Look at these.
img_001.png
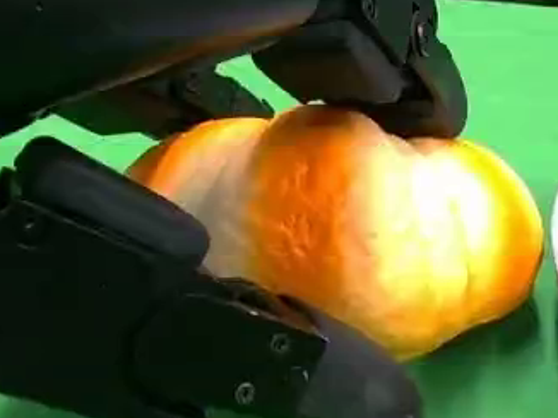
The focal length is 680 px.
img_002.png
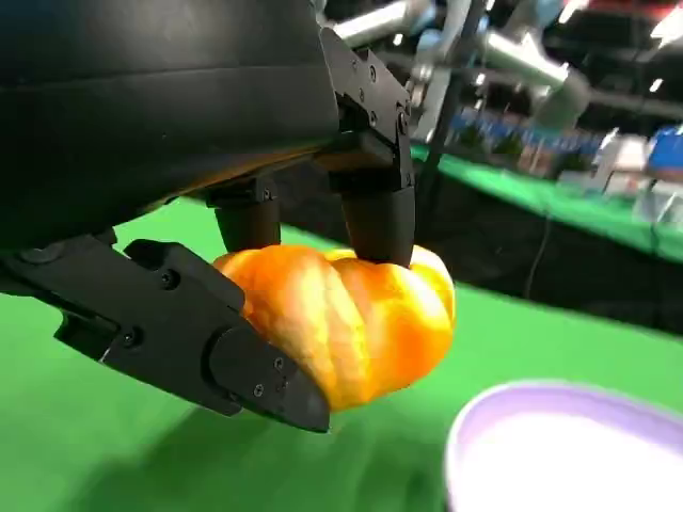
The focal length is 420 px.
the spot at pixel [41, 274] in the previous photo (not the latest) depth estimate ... 8 centimetres
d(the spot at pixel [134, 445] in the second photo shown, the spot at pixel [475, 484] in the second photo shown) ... 14 centimetres
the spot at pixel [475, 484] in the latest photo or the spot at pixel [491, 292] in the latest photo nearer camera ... the spot at pixel [475, 484] in the latest photo
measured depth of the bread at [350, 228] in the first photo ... 13 centimetres
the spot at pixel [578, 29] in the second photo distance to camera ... 476 centimetres
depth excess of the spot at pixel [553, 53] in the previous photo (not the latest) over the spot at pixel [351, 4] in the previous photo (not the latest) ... 23 centimetres
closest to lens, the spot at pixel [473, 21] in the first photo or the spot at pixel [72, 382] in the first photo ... the spot at pixel [72, 382] in the first photo
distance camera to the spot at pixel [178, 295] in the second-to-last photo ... 9 centimetres
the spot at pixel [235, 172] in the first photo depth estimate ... 14 centimetres
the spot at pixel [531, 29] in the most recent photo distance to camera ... 149 centimetres
